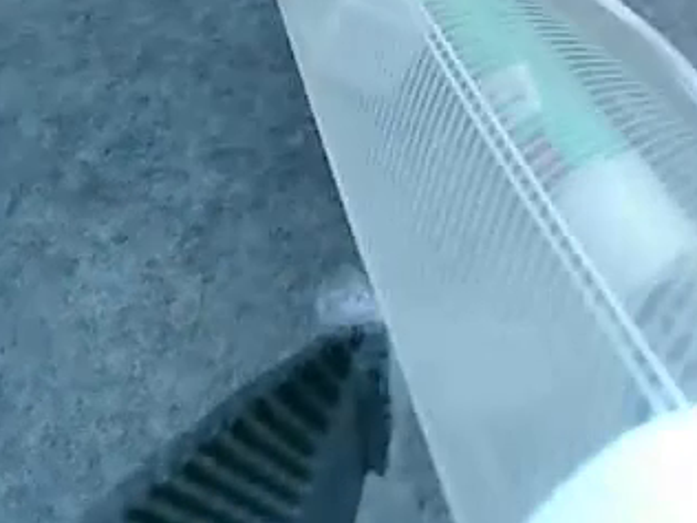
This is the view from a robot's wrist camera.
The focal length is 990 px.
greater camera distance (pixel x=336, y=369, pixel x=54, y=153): Pixel x=54, y=153.
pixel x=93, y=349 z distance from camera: 299 millimeters.
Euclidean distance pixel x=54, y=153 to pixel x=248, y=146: 58 millimeters.
